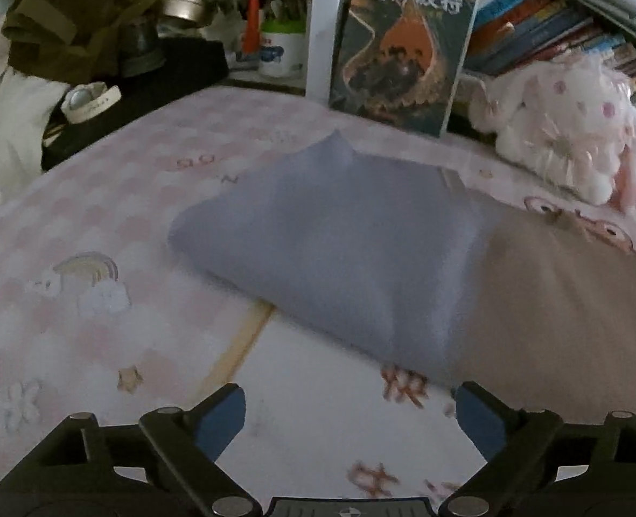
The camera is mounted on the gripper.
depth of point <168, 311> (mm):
236
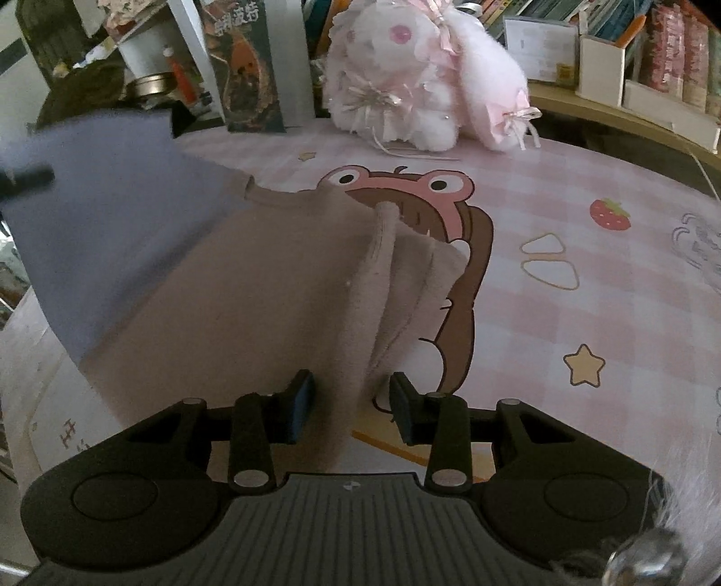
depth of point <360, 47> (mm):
245
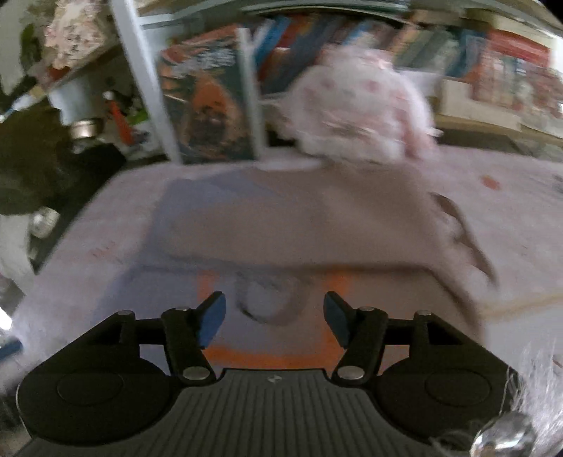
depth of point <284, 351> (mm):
187
